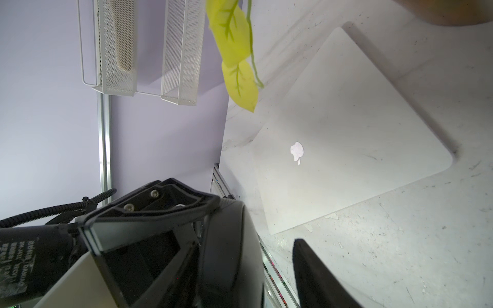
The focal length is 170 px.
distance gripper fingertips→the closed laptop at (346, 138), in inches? 8.0
